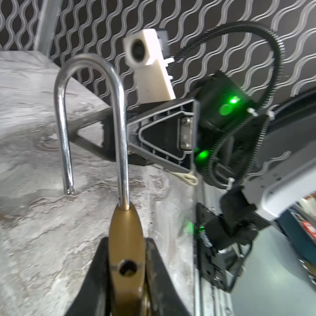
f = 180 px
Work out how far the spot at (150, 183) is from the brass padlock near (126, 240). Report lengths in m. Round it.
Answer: approximately 0.40 m
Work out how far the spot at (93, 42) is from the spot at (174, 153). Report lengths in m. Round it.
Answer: approximately 0.62 m
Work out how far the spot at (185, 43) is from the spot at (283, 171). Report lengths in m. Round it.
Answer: approximately 0.42 m
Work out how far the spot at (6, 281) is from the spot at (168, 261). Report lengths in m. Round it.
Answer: approximately 0.27 m
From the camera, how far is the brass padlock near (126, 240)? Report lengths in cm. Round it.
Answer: approximately 8 cm
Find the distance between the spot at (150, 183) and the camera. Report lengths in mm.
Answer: approximately 485 mm
